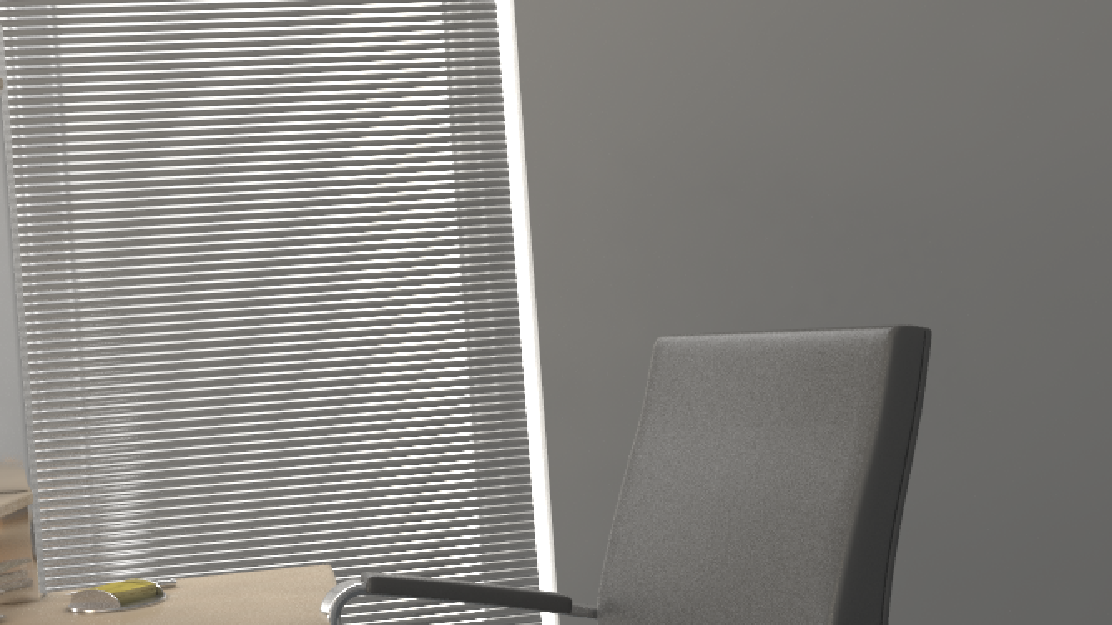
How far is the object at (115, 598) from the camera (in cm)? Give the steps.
Edges: (68, 605), (175, 583)
Actual span ≈ 15.0 cm
Apparent span = √((175 - 68)² + (605 - 583)²) = 109 px
Focal length ≈ 1470 px
Depth = focal length × actual span / apparent span = 1470 × 15.0 / 109 = 202.3 cm
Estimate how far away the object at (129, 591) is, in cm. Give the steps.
Edges: (71, 600), (174, 587)
Actual span ≈ 15.0 cm
Apparent span = √((174 - 71)² + (600 - 587)²) = 104 px
Depth = focal length × actual span / apparent span = 1470 × 15.0 / 104 = 212.0 cm
